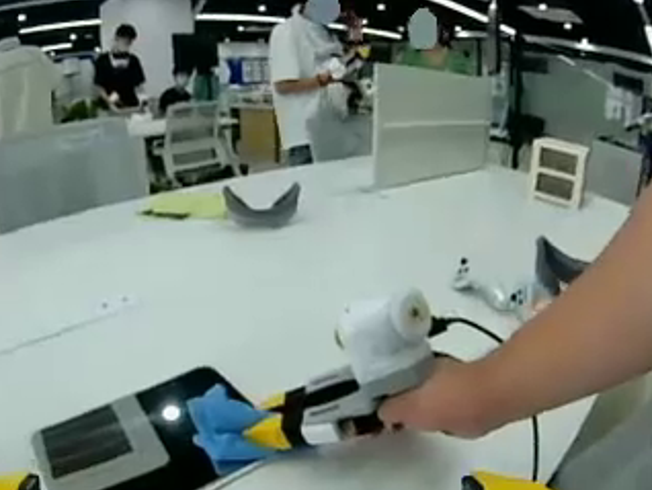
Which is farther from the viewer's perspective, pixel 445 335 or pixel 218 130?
pixel 218 130

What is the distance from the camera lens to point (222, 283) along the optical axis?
0.705 meters

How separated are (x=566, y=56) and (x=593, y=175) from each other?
201.7 centimetres

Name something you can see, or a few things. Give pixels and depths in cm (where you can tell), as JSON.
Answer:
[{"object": "cloth", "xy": [220, 423], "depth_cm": 37.5}, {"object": "mirror", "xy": [146, 447]}]

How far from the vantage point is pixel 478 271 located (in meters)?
0.795

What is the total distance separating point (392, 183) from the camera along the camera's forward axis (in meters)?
1.313

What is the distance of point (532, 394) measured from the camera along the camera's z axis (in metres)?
0.274

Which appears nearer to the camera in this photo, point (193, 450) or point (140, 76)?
point (193, 450)

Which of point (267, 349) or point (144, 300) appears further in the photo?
point (144, 300)

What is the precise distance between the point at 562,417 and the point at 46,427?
0.588m

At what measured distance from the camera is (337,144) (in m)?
1.771

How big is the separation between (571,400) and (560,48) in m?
6.289

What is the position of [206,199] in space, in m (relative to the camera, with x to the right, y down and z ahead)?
(-0.321, -0.125, 1.146)

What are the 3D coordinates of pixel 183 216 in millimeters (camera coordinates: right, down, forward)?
(-347, -74, 1031)

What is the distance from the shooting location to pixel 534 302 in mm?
626

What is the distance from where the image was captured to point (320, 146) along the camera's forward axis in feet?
5.694

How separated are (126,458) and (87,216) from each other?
887mm

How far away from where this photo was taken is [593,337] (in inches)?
9.54
